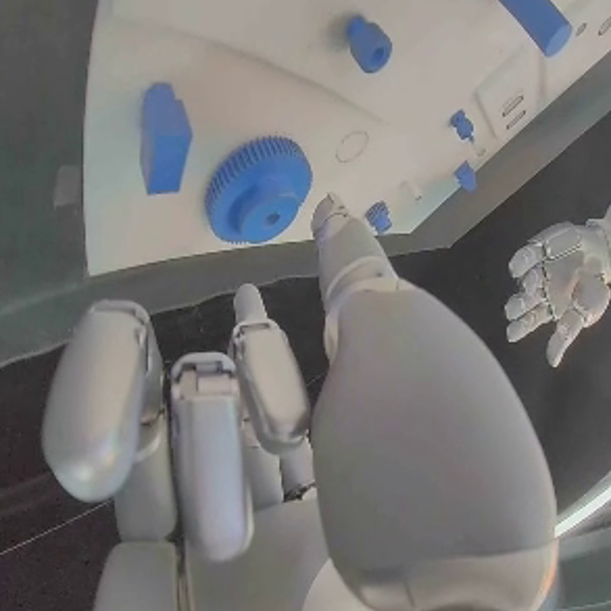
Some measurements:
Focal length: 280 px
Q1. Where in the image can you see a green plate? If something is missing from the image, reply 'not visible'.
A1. not visible

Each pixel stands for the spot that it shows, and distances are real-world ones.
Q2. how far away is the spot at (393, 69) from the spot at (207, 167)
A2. Approx. 9.5 cm

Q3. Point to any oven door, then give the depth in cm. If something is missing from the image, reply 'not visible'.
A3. not visible

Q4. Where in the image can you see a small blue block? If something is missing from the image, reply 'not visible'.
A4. (165, 136)

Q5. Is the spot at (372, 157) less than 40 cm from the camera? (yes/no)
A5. Yes

